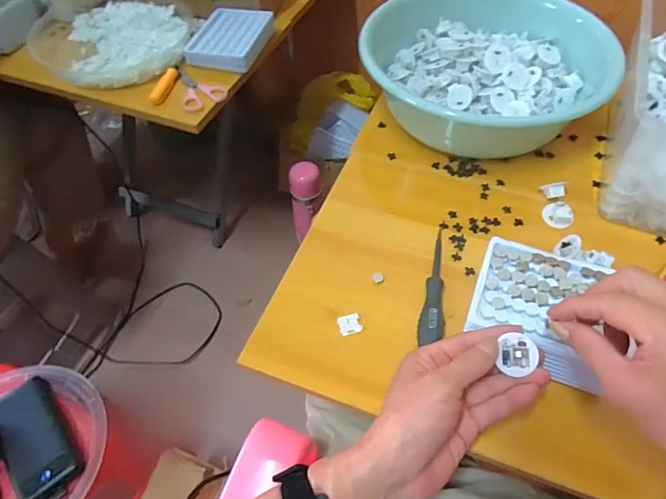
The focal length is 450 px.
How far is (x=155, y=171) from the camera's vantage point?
1.118 m

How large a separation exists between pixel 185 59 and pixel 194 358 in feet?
1.838

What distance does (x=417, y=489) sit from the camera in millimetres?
296

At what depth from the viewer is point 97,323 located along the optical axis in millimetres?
922

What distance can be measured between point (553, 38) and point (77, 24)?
0.726m

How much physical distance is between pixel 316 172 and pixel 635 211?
0.535 m

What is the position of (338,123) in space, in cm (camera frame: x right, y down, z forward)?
(1.4, -29.5, 105.8)

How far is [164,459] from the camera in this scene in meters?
0.656

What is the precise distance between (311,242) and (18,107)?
628 millimetres

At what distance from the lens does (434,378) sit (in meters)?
0.305

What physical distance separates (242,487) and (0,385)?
0.476 meters

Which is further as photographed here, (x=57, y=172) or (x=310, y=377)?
(x=57, y=172)

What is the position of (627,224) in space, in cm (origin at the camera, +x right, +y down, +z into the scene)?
(31.9, -2.7, 47.0)

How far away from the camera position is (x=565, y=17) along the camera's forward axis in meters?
0.545

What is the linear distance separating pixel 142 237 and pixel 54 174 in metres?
0.247

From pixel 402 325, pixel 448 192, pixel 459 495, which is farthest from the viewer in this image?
pixel 448 192

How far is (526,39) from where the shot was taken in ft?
1.961

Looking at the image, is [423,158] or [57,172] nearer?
[423,158]

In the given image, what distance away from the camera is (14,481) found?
548mm

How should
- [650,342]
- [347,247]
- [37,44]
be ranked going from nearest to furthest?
[650,342]
[347,247]
[37,44]

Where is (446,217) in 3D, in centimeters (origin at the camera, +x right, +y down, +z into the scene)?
(12.8, -3.6, 49.8)

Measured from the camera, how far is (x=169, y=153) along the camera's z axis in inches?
43.83
